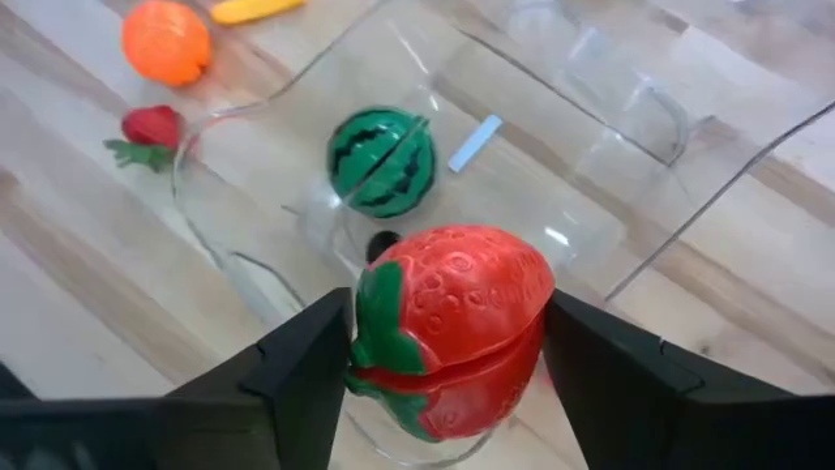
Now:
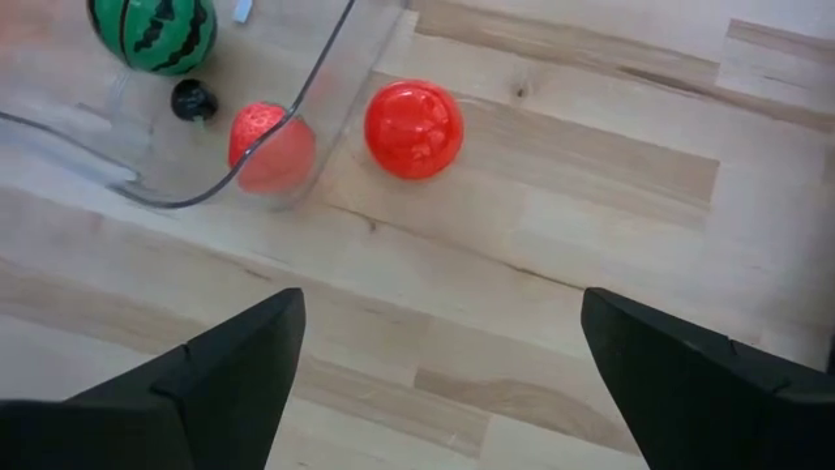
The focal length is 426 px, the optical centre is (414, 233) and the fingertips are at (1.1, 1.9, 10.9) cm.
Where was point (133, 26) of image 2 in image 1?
[378, 182]
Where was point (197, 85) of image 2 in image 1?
[393, 237]
